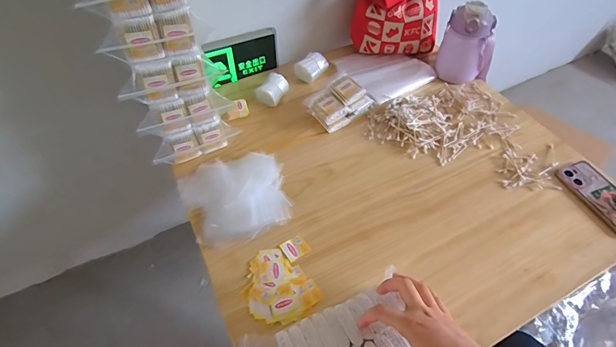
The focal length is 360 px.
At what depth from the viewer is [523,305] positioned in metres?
0.559

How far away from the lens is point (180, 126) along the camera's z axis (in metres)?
0.697

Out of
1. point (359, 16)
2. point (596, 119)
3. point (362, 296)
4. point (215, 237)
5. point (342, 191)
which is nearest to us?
point (362, 296)

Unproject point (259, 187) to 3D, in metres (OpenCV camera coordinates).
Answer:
(-0.091, 0.026, 0.677)

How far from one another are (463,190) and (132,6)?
2.126 feet

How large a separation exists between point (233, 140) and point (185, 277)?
64.5 centimetres

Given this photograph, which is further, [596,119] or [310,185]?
[596,119]

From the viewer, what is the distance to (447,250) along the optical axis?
628 millimetres

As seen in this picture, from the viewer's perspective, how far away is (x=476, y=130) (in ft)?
2.554

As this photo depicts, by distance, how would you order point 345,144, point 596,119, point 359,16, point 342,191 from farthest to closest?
point 596,119
point 359,16
point 345,144
point 342,191

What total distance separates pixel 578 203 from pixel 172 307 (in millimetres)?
1136

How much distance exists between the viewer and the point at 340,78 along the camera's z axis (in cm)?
80.7

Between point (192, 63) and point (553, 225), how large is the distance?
70.1 centimetres

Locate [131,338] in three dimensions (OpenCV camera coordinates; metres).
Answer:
(-0.542, 0.506, 1.102)

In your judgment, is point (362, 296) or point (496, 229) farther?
point (496, 229)

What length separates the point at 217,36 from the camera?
88.3cm

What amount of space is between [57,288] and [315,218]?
2.942 ft

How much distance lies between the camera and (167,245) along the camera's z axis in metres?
1.199

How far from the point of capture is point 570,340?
880 mm

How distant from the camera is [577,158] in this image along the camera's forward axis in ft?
2.460

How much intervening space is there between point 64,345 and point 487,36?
1390 millimetres

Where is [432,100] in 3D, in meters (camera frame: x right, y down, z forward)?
(0.281, -0.165, 0.809)

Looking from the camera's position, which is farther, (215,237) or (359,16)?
(359,16)
